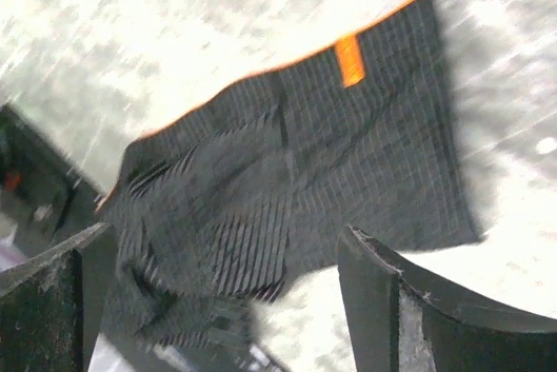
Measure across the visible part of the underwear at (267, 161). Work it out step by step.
Real span: about 13.3 cm
Edge pixels: (233, 83), (315, 269)
Span in pixels = sqrt((315 - 233)^2 + (269 - 83)^2) = 203 px
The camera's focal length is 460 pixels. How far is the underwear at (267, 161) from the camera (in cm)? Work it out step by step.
Distance from the camera = focal length * real span / span in pixels = 460 * 13.3 / 203 = 30.1 cm
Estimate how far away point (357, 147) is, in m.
0.265
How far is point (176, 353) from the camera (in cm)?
38.4
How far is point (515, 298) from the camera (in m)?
0.249
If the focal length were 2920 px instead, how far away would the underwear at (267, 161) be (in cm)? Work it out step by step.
Distance from the camera = focal length * real span / span in pixels = 2920 * 13.3 / 203 = 191.3 cm
